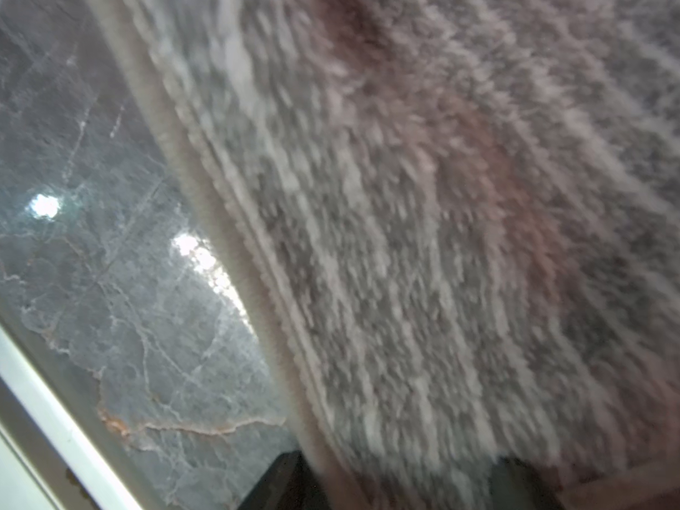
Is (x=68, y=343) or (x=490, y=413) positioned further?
(x=68, y=343)

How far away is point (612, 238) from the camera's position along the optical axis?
3.03 inches

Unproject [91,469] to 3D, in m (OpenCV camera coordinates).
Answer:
(-0.068, 0.055, 0.113)

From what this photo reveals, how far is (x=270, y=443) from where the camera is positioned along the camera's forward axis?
0.10 m

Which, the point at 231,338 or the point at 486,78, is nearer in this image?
the point at 486,78

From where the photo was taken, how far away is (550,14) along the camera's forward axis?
78 millimetres

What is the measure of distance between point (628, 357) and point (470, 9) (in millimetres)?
82

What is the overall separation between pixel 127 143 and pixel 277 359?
0.244 feet

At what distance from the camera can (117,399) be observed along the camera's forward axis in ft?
0.37

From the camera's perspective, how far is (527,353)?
8.0 cm

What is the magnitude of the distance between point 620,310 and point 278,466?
0.09 metres

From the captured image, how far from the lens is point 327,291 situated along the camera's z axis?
0.09 m

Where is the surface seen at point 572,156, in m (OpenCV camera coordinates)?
(0.053, -0.021, 0.080)

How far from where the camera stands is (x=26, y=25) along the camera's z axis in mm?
126

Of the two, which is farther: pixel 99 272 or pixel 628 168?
pixel 99 272

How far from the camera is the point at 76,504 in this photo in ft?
0.37

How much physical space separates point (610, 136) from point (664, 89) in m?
0.01

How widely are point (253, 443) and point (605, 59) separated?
12.4 cm

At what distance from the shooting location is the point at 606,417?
78 millimetres

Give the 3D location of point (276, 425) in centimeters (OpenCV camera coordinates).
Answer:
(-1.6, 4.3, 10.3)

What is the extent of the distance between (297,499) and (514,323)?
0.06m
